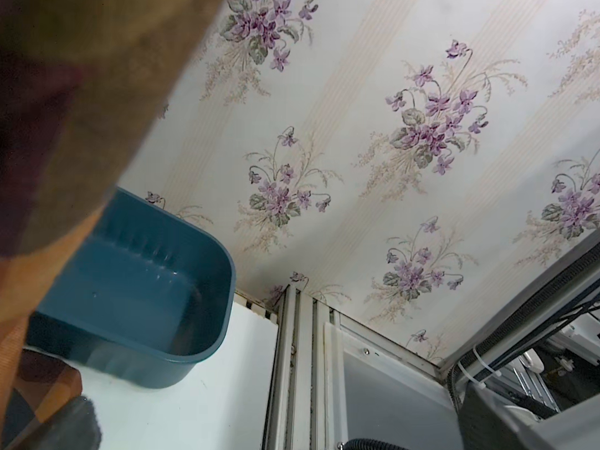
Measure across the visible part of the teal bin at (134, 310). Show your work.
Actual span ≈ 16.3 cm
Edges: (105, 371), (183, 221)
Span in the image = √((183 - 105)² + (371 - 221)²) = 169 px
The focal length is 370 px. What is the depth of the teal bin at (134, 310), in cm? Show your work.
Depth = focal length · actual span / span in the image = 370 · 16.3 / 169 = 35.7 cm
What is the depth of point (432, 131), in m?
0.441
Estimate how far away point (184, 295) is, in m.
0.430
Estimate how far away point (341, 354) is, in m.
0.501
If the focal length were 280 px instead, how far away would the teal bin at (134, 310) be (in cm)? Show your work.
Depth = focal length · actual span / span in the image = 280 · 16.3 / 169 = 27.0 cm
